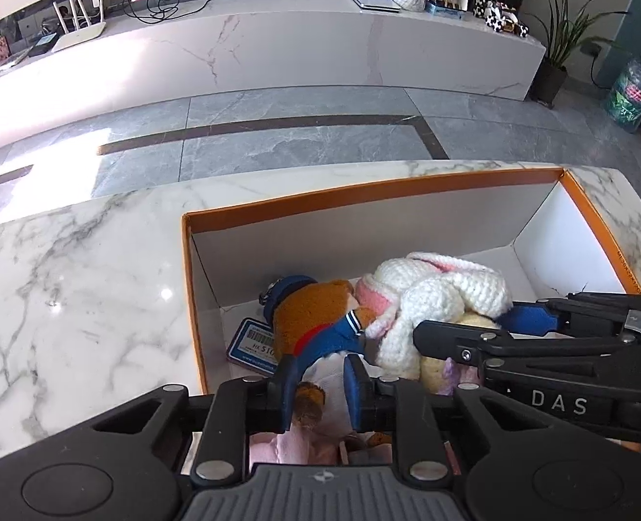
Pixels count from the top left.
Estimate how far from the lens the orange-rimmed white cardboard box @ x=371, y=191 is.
219 mm

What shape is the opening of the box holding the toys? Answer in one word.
Rectangular

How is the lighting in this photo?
Bright, with glare at the left

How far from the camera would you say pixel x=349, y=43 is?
1102 mm

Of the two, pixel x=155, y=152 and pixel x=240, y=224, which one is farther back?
pixel x=155, y=152

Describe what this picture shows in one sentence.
Black gripper jaws reach into an open box of soft toys, including a brown bear dressed in blue, on a white marble-patterned table.

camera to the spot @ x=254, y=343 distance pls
266 mm

